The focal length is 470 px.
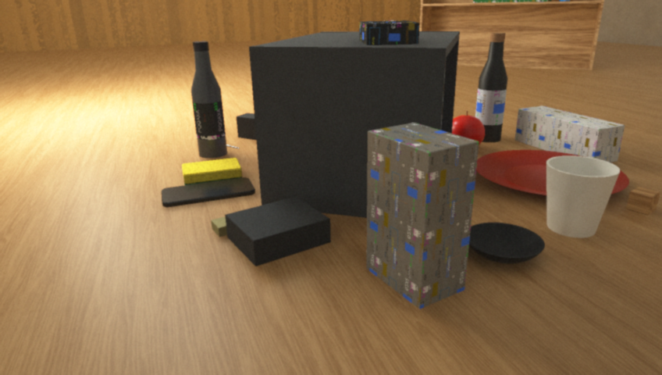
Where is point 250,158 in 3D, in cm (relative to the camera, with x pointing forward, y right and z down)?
(98.4, -16.6, -6.1)

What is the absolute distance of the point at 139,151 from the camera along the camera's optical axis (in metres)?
1.048

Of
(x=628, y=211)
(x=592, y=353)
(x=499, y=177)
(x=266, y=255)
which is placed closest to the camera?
(x=592, y=353)

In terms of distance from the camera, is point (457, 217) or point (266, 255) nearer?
point (457, 217)

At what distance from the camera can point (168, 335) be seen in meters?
0.462

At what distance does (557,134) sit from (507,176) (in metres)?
0.202

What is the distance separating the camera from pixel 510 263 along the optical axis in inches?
22.59

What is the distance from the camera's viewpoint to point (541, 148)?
1002mm

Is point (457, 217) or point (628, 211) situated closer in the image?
point (457, 217)

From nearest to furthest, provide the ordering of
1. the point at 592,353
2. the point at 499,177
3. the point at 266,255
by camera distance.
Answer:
the point at 592,353
the point at 266,255
the point at 499,177

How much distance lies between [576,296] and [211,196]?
539 mm

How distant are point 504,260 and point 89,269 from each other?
50.0cm

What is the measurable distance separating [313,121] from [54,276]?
1.251 ft

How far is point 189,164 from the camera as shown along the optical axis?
2.873 feet

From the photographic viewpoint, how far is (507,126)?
118.8 centimetres

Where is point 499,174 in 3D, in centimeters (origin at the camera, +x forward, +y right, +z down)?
(84.3, 30.0, -2.3)

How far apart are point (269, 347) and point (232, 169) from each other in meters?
0.459

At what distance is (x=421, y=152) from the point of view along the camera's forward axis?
0.439 meters

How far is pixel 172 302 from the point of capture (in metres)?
0.512

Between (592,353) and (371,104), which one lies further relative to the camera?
(371,104)

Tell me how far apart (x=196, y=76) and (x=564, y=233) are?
0.715 m

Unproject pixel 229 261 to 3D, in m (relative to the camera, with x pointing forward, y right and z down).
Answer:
(0.592, -0.127, 0.092)

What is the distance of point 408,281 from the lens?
1.635 feet
